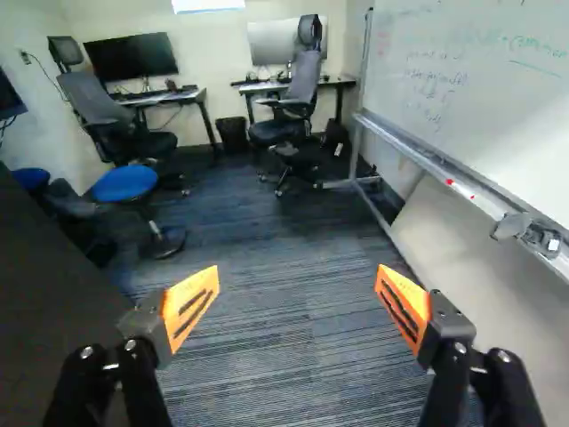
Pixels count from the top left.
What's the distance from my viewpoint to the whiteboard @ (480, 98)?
0.675 meters
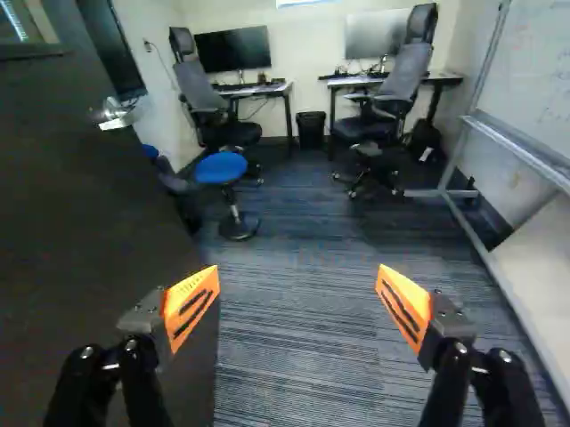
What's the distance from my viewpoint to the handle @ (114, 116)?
0.517 meters
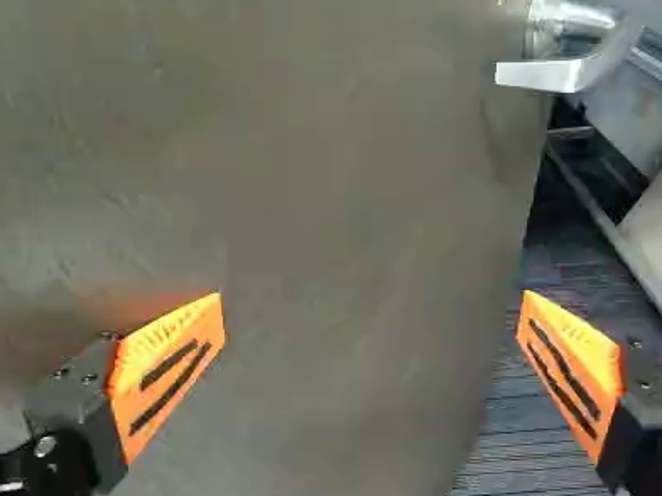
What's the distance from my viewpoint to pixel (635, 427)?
0.108 meters
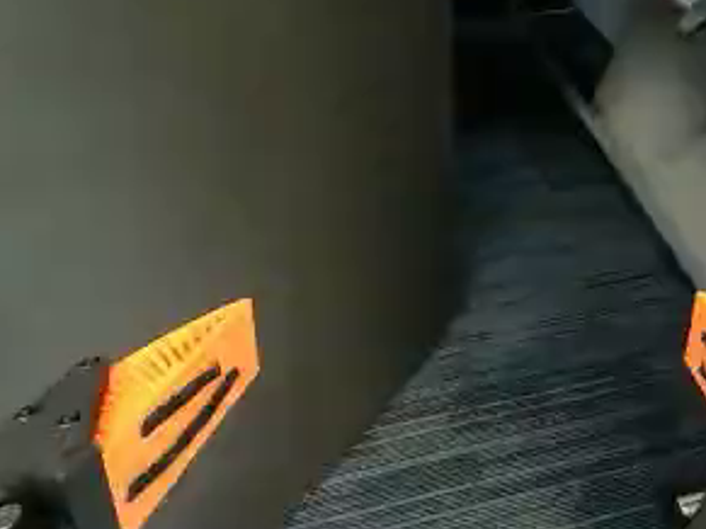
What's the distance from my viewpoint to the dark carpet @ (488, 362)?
1.249 meters
